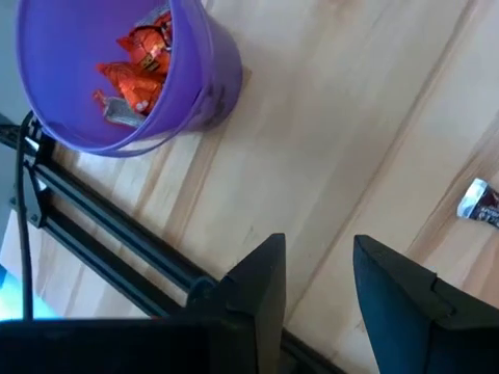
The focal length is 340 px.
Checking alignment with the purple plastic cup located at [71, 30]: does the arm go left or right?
Left.

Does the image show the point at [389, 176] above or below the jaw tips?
Above.

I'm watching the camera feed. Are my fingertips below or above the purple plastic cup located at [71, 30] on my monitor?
Below.

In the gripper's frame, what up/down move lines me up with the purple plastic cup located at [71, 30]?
Up by 0.085 meters.

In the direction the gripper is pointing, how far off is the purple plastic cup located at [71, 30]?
0.199 meters.

